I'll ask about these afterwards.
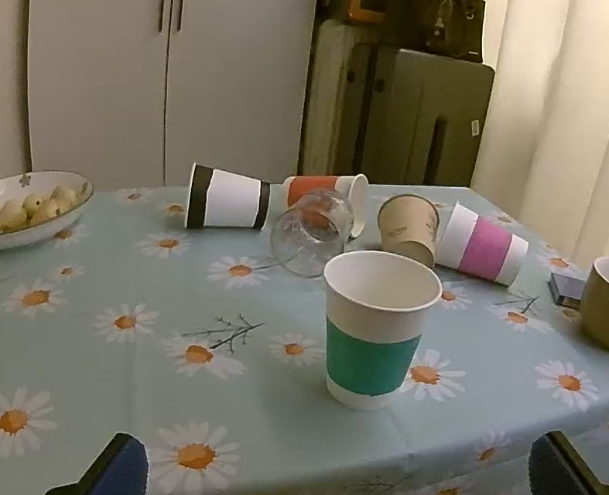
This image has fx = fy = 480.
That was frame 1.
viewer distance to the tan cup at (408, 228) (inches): 18.6
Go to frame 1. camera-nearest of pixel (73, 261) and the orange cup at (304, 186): pixel (73, 261)
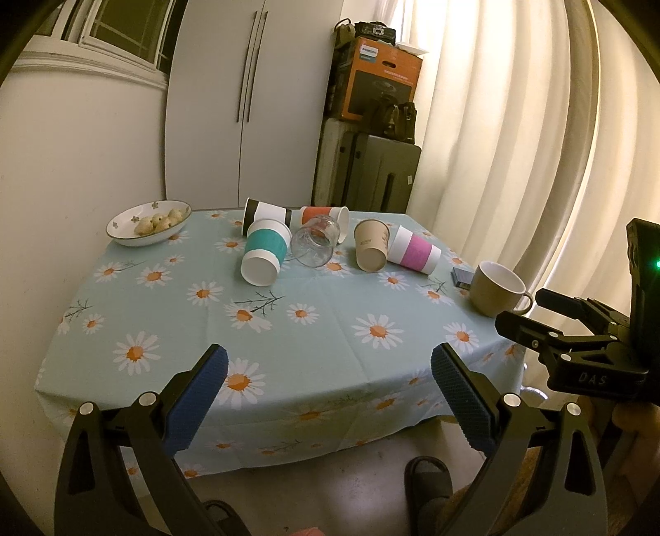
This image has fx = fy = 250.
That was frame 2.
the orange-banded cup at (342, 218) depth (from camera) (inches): 19.4
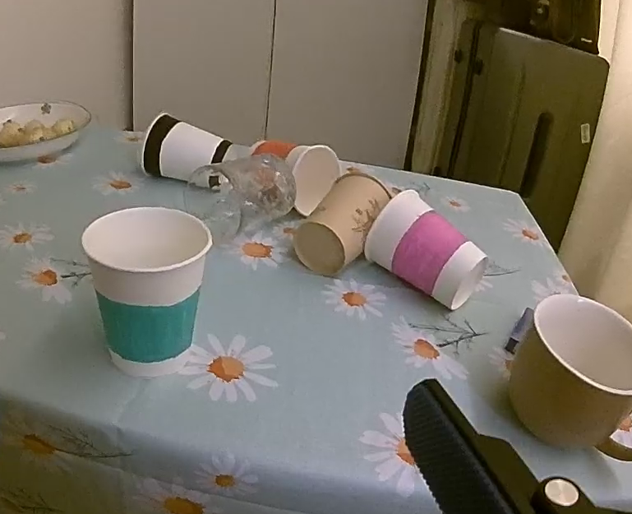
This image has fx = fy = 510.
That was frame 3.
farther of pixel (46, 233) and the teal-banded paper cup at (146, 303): pixel (46, 233)
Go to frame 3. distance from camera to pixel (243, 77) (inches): 65.3
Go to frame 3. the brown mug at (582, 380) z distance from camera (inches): 10.2
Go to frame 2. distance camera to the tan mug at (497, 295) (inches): 13.6
